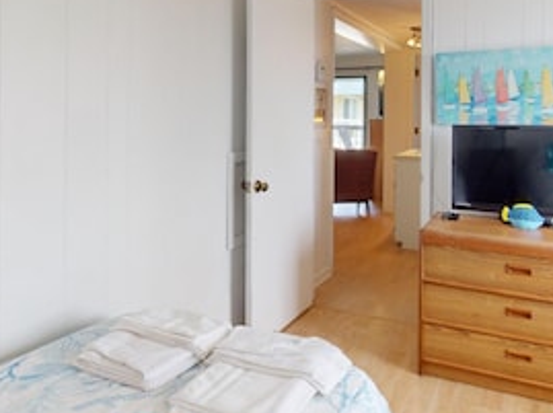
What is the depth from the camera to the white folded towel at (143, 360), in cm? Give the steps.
Edges: (85, 346), (183, 374)
True span parallel to the image plane ≈ 26.9 cm
Apparent span = sqrt((183 - 85)^2 + (374 - 346)^2) = 102 px
Focal length ≈ 520 px
Distance from the camera = focal length * true span / apparent span = 520 * 26.9 / 102 = 137.1 cm
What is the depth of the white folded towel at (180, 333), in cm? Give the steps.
Edges: (122, 315), (214, 347)
True span parallel to the image plane ≈ 28.5 cm
Apparent span = sqrt((214 - 122)^2 + (347 - 315)^2) = 97 px
Distance from the camera = focal length * true span / apparent span = 520 * 28.5 / 97 = 152.8 cm
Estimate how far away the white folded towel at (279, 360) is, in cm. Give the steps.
Edges: (222, 338), (347, 373)
True span parallel to the image plane ≈ 34.1 cm
Apparent span = sqrt((347 - 222)^2 + (373 - 338)^2) = 130 px
Distance from the camera = focal length * true span / apparent span = 520 * 34.1 / 130 = 136.4 cm
